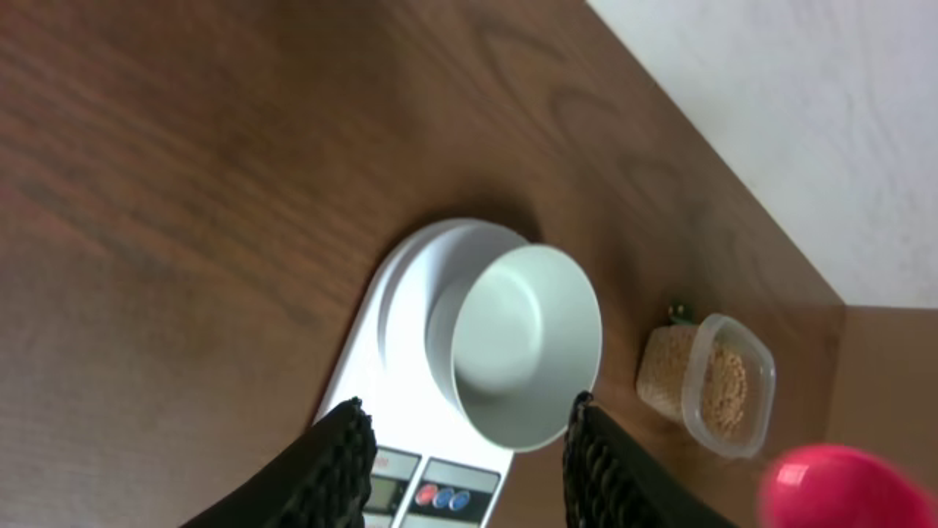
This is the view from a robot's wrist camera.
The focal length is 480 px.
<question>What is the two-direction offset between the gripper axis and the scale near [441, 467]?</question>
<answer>Left 20 mm, then down 187 mm.</answer>
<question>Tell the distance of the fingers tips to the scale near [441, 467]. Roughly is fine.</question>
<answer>Approx. 242 mm.</answer>
